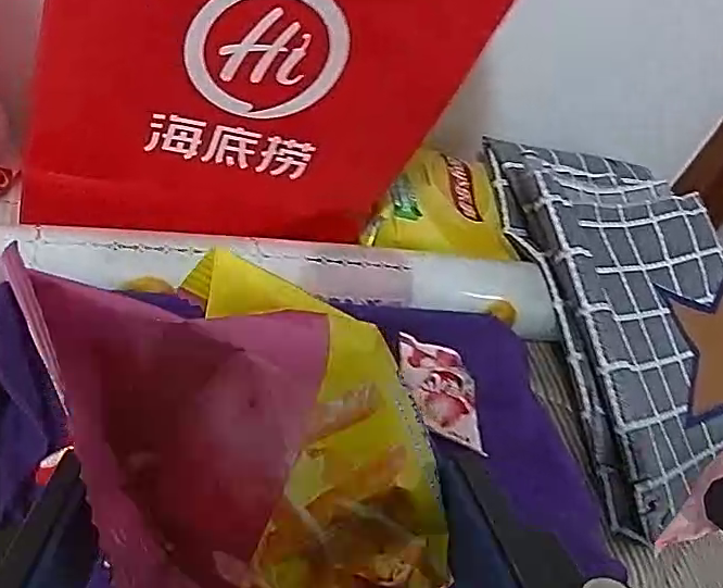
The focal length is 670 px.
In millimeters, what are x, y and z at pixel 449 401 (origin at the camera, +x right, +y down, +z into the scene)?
(55, 65, 404)

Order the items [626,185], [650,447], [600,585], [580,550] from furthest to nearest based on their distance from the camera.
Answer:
[626,185] → [650,447] → [580,550] → [600,585]

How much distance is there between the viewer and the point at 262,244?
1.241 ft

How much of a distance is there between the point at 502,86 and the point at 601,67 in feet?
0.347

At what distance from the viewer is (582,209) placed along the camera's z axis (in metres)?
0.545

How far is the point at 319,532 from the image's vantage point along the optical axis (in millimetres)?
94

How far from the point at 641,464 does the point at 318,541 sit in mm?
382

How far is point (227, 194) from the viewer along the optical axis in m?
0.389

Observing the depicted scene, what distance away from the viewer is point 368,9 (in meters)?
0.314

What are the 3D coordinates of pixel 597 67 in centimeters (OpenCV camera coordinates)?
(21.8, -20.1, 55.4)

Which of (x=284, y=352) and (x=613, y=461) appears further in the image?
(x=613, y=461)

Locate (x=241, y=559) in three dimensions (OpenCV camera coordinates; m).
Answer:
(-0.017, 0.038, 0.090)

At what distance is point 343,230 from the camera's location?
441mm

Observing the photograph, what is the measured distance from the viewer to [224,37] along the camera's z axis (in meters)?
0.308

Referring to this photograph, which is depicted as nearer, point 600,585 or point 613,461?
point 600,585

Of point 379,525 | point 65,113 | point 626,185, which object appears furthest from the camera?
point 626,185

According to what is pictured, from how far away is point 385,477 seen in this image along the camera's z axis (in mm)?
100

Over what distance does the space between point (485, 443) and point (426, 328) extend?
84 mm

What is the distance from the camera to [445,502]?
0.346 feet

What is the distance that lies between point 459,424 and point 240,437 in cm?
32.4

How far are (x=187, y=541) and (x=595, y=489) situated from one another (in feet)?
1.383

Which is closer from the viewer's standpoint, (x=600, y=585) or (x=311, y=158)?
(x=600, y=585)

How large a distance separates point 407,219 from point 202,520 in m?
0.399
